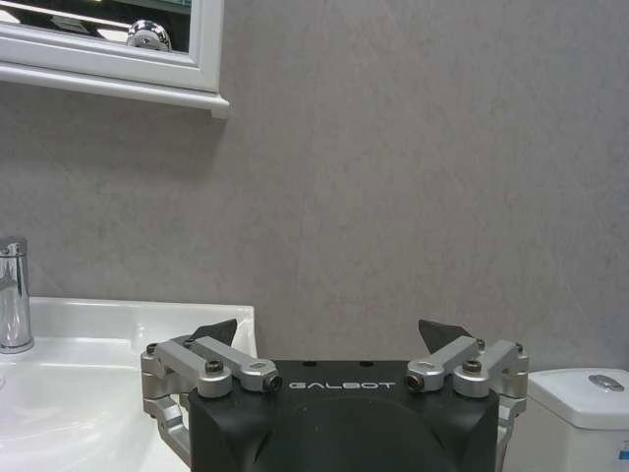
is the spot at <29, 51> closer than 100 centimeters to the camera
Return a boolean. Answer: true
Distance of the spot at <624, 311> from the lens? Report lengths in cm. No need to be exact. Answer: It's roughly 99 centimeters from the lens.
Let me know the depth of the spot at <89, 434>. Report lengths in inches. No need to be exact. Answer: Around 23 inches.
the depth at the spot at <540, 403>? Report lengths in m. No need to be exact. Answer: Approximately 0.88 meters.
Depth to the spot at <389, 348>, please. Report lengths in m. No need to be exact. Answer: I'd say 0.87 meters.
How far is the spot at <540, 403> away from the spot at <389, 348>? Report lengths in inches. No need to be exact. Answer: About 15 inches, straight-line.
